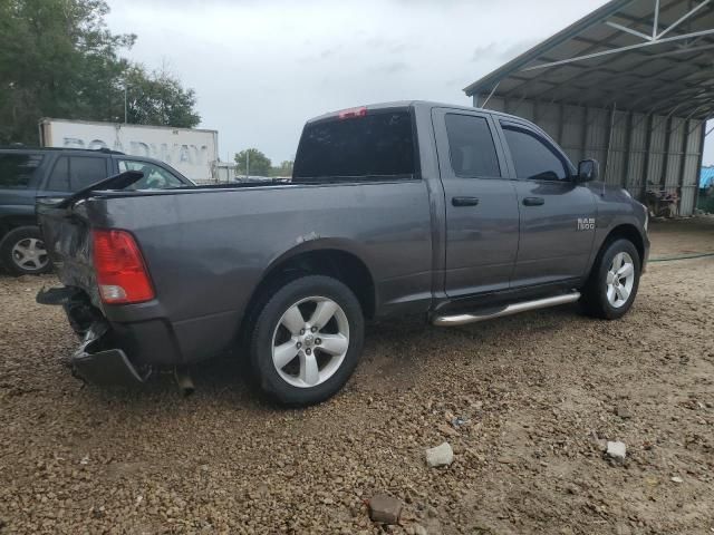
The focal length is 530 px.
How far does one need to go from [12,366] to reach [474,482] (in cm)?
330

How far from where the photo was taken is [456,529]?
2170mm

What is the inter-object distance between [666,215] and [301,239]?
21965 mm

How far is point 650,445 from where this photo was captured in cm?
283

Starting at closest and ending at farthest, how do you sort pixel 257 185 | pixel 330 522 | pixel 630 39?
pixel 330 522 < pixel 257 185 < pixel 630 39

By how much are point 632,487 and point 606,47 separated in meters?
13.8

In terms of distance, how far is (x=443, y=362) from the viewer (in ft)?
12.9

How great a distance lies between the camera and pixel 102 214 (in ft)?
7.93

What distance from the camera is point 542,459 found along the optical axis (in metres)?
2.68

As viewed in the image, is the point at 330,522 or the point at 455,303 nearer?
the point at 330,522

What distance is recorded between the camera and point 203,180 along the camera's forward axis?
1712 cm

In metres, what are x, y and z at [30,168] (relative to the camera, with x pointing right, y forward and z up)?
(-4.12, 6.68, 1.25)

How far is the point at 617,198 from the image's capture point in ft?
16.3

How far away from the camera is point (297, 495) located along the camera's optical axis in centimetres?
236

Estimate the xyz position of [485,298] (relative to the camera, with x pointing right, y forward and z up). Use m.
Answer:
(0.95, 3.92, -0.23)

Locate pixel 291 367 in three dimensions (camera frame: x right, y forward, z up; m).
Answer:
(-0.40, 3.27, -0.62)

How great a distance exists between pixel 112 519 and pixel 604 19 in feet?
43.2

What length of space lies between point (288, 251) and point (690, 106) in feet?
76.7

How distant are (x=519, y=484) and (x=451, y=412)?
0.73 meters

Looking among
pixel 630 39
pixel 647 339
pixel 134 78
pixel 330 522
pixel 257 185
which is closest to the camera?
pixel 330 522

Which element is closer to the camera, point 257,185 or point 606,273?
point 257,185

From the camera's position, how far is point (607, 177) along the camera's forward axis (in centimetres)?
2020

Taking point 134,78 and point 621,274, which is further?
point 134,78
